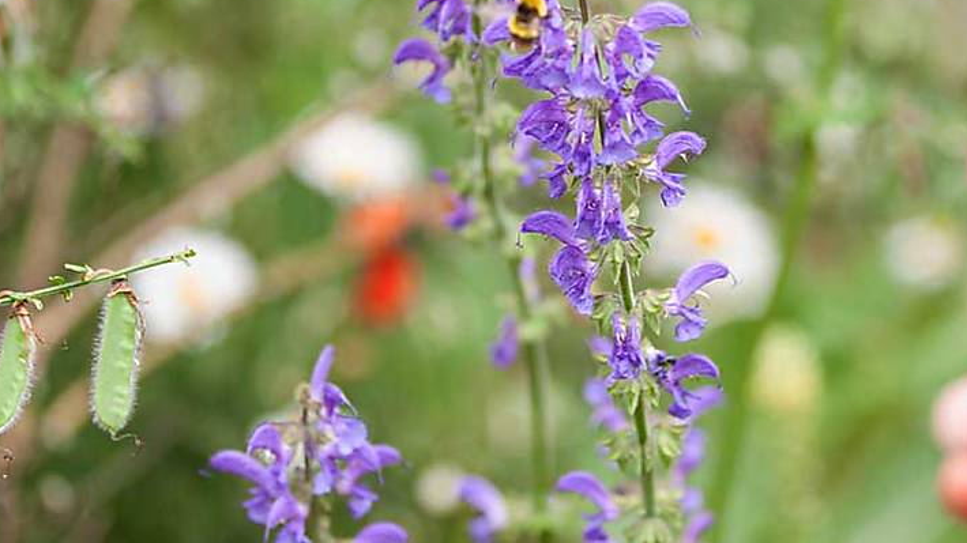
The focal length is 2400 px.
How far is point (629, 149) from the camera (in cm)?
41.4
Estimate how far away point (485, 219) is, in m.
0.49
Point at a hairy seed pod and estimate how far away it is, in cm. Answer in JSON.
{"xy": [116, 361], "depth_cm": 42.0}
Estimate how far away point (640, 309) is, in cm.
42.4
